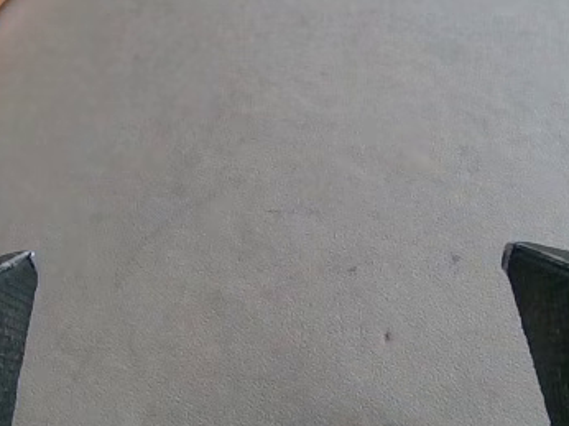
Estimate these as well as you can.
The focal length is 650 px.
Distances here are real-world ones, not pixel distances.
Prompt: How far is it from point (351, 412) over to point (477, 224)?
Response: Roughly 0.050 m

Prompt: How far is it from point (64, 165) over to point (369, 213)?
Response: Roughly 0.075 m

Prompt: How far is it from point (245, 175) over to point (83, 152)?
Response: Roughly 0.043 m

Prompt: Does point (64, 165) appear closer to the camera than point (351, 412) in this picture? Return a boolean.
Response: False

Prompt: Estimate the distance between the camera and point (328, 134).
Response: Roughly 0.159 m

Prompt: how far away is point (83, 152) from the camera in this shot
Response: Roughly 0.160 m

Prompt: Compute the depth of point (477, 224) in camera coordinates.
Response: Roughly 0.142 m

